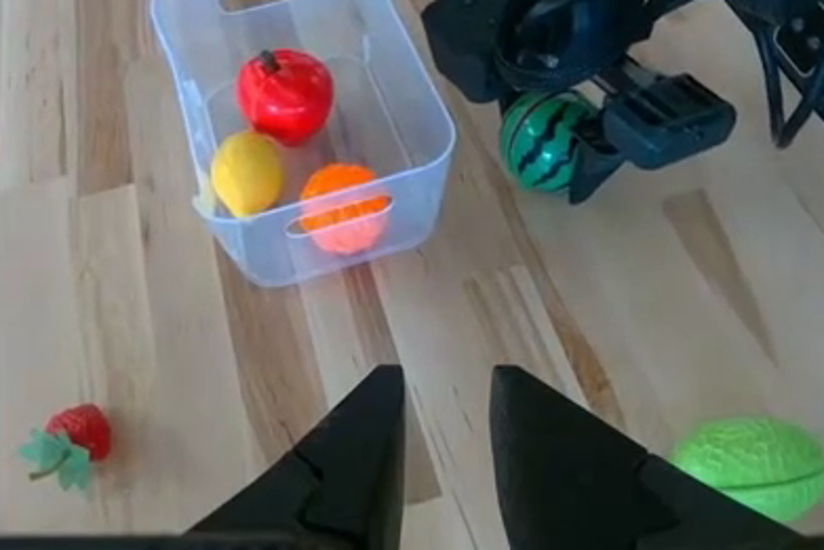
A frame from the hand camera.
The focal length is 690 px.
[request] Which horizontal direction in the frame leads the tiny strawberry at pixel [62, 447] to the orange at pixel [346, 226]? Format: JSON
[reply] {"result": "right"}
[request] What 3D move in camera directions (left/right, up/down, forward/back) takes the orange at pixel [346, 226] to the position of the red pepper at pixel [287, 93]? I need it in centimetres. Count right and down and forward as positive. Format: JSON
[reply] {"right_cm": -3.9, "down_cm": -8.3, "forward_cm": 4.6}
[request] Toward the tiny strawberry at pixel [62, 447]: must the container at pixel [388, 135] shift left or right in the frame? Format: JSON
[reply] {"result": "left"}
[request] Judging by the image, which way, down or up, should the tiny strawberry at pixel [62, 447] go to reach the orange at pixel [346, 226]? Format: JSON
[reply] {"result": "up"}
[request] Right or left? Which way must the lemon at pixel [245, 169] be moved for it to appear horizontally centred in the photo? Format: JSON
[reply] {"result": "right"}
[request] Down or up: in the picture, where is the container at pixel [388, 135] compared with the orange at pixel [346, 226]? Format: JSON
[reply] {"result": "up"}
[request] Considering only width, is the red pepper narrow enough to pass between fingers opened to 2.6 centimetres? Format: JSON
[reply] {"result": false}
